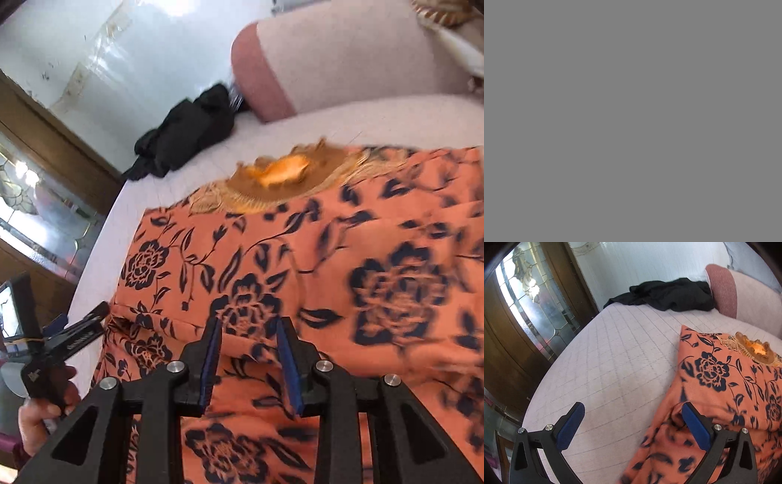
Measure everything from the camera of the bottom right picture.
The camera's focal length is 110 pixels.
- direct distance the spot at x=679, y=386–the black cloth at pixel x=666, y=296: 14.7 inches
- the black cloth at pixel x=666, y=296 z-depth: 14.2 inches
- closer one (the spot at x=554, y=289, the spot at x=640, y=342): the spot at x=640, y=342
- the bed at pixel x=614, y=354 / the spot at x=597, y=363 distance: 2.0 inches
